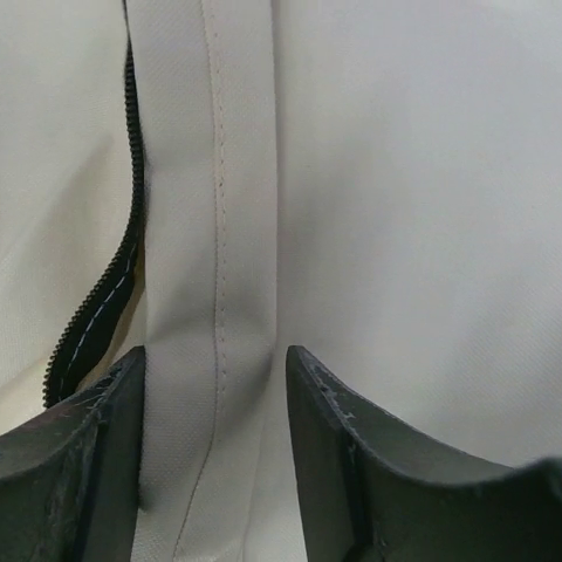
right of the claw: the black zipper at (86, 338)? No
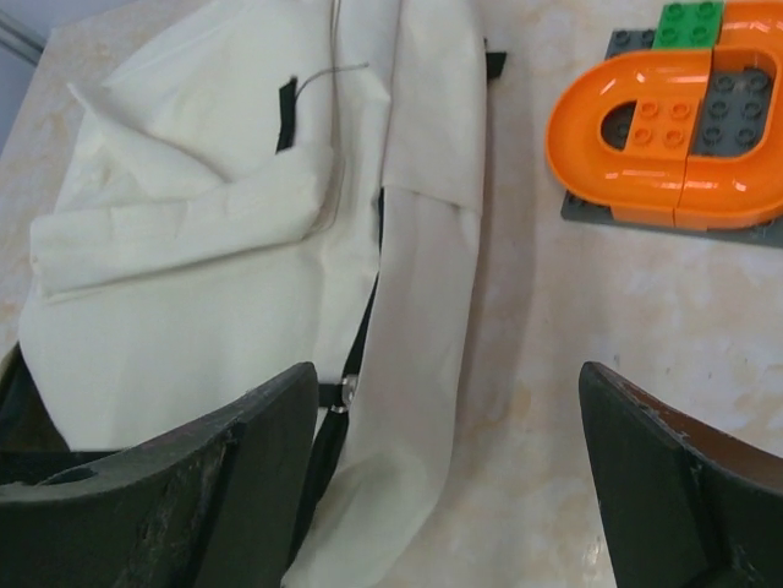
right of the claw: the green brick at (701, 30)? Yes
